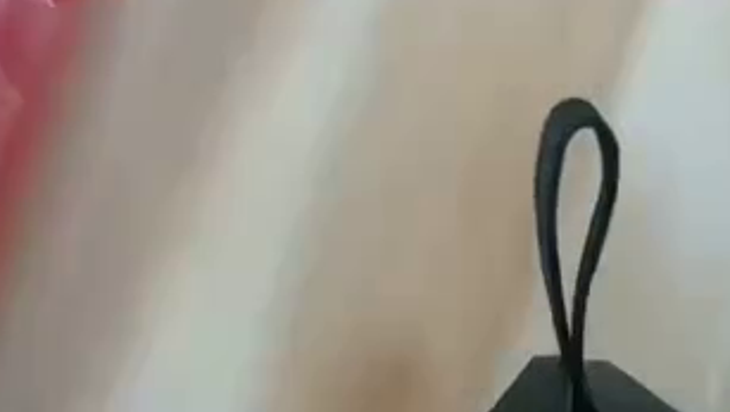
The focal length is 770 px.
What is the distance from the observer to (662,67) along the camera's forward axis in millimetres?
124

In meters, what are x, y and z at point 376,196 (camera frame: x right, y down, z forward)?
(0.003, -0.002, 0.137)

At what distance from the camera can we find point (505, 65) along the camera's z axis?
13.1 centimetres

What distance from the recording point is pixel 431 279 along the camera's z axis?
0.439 ft

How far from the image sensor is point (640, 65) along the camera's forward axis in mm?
125

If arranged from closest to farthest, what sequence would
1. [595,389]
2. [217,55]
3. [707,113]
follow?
1. [595,389]
2. [707,113]
3. [217,55]

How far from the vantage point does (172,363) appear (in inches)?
5.77

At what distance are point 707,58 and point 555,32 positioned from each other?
1.02 inches

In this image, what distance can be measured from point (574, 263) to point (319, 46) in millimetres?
58

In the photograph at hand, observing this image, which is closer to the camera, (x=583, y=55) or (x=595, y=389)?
(x=595, y=389)

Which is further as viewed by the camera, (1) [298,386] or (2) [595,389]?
(1) [298,386]

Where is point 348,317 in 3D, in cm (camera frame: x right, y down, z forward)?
(-0.2, 2.0, 13.8)

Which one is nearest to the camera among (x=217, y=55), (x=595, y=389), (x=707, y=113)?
(x=595, y=389)

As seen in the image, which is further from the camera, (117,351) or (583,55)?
(117,351)

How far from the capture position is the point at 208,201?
0.145 metres

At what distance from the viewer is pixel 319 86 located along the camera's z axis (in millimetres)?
140

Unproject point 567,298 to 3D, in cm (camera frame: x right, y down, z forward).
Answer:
(3.5, 1.6, 12.8)

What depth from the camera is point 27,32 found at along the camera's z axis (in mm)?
154

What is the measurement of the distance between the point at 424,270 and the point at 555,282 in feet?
0.075

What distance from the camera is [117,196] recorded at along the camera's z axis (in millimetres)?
150

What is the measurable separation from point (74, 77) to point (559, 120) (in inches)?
3.48

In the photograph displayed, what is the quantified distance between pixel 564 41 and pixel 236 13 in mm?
58
